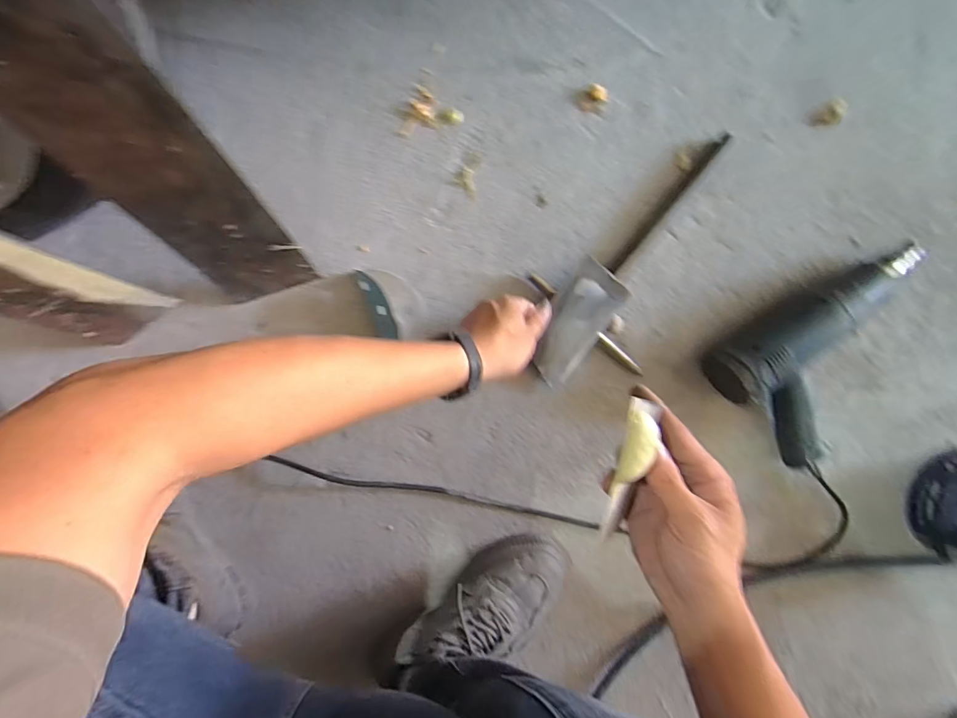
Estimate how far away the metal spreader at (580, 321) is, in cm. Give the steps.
Edge pixels: (611, 272), (536, 372)
True span ≈ 14.5 cm
Span in pixels = √((611 − 536)² + (372 − 272)²) = 125 px
Focal length ≈ 450 px
Distance = focal length × true span ÷ span in pixels = 450 × 14.5 ÷ 125 = 52.2 cm
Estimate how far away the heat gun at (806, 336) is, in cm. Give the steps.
Edge pixels: (739, 405), (914, 243)
True span ≈ 28.8 cm
Span in pixels = √((914 − 739)² + (405 − 243)²) = 238 px
Distance = focal length × true span ÷ span in pixels = 450 × 28.8 ÷ 238 = 54.5 cm
